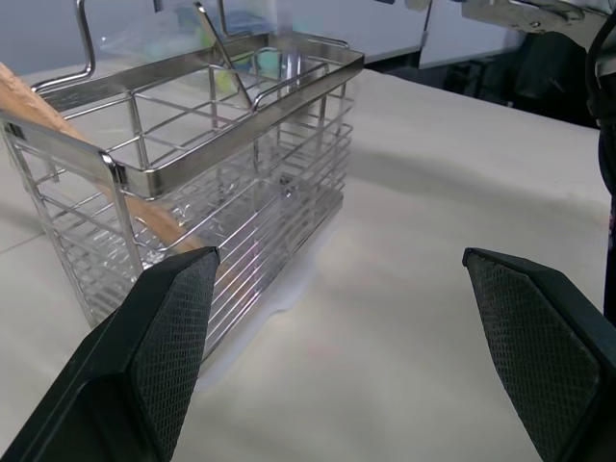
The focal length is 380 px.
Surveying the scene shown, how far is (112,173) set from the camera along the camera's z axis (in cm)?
12.4

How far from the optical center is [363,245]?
0.32 m

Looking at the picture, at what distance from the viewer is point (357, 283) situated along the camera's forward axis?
0.28 meters

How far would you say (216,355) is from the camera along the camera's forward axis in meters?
0.23

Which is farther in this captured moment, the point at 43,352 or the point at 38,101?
the point at 43,352

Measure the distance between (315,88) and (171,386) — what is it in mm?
171

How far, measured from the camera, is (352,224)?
33.8 centimetres

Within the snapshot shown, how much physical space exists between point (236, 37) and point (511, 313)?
0.24 meters

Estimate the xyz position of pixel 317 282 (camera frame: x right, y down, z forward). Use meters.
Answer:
(0.007, 0.038, 0.279)

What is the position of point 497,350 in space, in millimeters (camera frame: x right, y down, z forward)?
(44, 28, 87)

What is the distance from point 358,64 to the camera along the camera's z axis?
0.24 metres

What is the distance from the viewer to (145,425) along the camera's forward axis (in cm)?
6.0

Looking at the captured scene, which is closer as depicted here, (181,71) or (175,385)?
(175,385)

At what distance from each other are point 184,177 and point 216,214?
0.05 meters

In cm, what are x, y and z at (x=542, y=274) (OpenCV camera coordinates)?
(4.6, 0.9, 7.5)

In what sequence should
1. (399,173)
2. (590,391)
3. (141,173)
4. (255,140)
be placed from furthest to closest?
(399,173) → (255,140) → (141,173) → (590,391)

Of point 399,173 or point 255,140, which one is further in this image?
point 399,173

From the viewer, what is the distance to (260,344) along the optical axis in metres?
0.23

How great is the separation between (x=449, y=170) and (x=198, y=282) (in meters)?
0.40

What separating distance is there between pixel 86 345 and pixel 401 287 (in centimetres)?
24.5

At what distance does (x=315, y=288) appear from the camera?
274 millimetres

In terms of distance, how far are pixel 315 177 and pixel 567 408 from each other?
0.769ft

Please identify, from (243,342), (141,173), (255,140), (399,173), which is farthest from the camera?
(399,173)
